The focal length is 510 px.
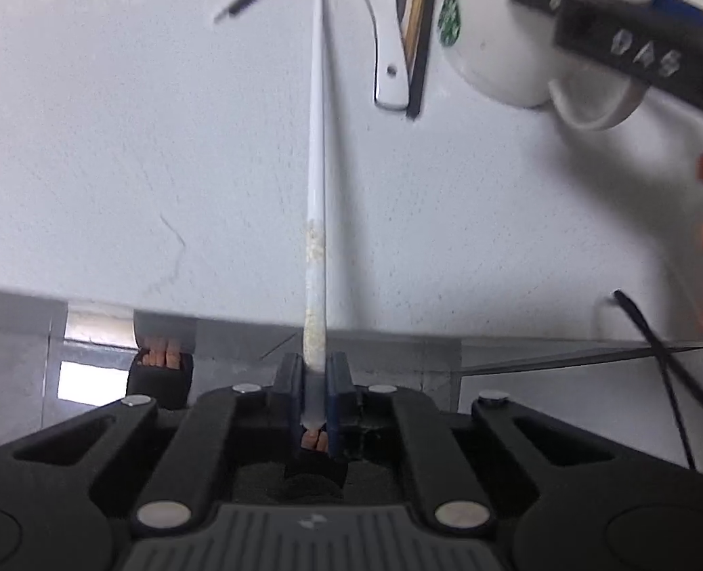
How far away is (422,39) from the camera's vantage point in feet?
0.845

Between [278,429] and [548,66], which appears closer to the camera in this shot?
[278,429]

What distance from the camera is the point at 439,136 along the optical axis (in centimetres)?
24.6

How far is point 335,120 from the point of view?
0.766ft

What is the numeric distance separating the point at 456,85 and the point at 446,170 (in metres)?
0.054

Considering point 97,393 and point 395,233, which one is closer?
point 395,233

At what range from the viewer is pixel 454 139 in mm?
249

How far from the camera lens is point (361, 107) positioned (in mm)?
239

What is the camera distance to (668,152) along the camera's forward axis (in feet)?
0.976

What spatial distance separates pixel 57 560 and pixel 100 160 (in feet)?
0.635

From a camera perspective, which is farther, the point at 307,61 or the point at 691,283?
the point at 691,283

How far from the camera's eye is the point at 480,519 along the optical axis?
6.2cm

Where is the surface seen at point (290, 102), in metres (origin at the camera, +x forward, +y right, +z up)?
(0.230, -0.028, 0.086)

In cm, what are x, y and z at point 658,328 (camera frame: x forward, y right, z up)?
(26.3, 18.3, -2.9)

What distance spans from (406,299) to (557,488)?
0.160 meters

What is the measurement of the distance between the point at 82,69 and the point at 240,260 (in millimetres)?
125

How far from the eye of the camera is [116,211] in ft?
0.653

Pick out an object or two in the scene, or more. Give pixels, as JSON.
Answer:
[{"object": "white chopstick", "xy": [320, 174]}]
